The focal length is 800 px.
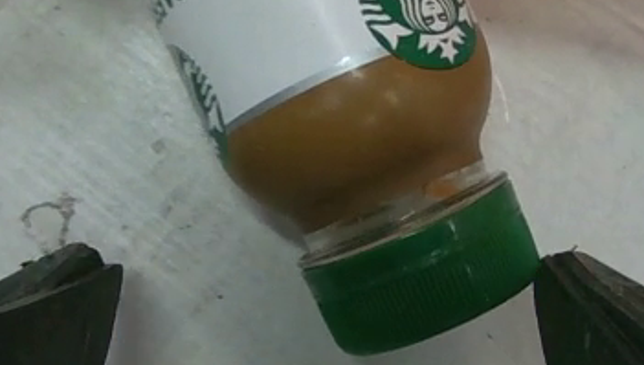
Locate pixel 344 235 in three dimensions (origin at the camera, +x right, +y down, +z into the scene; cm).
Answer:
(0.4, 0.8, 12.8)

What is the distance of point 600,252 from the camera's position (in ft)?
0.56

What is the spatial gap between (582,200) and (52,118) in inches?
4.51

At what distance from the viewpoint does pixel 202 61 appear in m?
0.12

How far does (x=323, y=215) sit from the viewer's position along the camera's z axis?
0.13 metres

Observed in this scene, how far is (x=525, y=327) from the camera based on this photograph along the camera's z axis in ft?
0.56

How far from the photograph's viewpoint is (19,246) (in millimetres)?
168

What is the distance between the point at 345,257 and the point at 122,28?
3.10 inches

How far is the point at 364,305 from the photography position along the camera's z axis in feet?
0.41

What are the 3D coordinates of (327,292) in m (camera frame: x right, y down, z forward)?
(0.001, 0.018, 0.128)

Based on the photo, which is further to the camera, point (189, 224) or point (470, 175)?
point (189, 224)

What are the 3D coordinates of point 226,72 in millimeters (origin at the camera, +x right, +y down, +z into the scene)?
(-14, -17, 122)

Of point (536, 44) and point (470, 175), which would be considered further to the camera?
point (536, 44)

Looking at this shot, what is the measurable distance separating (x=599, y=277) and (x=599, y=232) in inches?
2.01

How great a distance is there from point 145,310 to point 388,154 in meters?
0.07

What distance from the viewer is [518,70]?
0.17 metres

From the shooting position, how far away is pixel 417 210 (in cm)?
12.5

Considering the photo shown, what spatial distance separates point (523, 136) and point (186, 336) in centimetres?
8.3

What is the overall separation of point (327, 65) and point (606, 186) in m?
0.08

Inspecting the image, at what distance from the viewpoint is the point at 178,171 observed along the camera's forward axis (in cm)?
16.9
